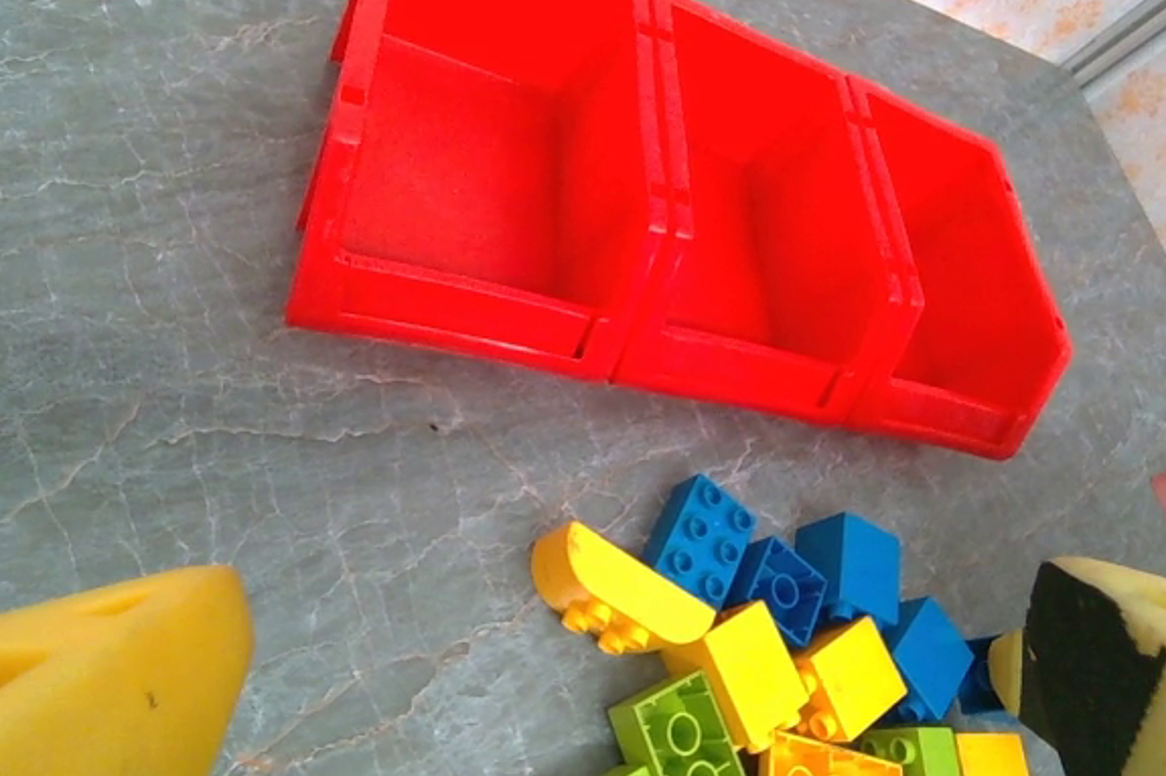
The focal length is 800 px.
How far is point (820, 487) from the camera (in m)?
0.38
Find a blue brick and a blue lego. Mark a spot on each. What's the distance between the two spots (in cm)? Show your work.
Blue brick: pixel (850, 550), depth ~ 33.2 cm
Blue lego: pixel (702, 529), depth ~ 31.4 cm
Offset in the image plane ~ 6.5 cm
Depth offset = 33.2 - 31.4 = 1.8 cm
Straight-line distance = sqrt(offset in the image plane**2 + depth offset**2) = sqrt(6.5**2 + 1.8**2) = 6.7 cm
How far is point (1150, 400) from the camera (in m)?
0.59
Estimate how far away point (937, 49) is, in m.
0.69
